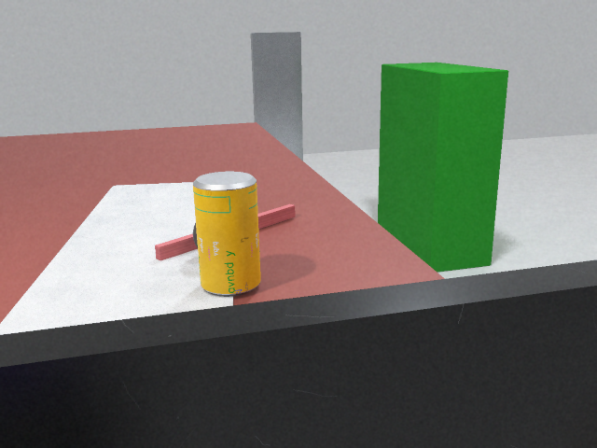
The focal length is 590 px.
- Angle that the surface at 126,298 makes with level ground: 0 degrees
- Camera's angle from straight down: 71 degrees
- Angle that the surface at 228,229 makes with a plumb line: 0 degrees
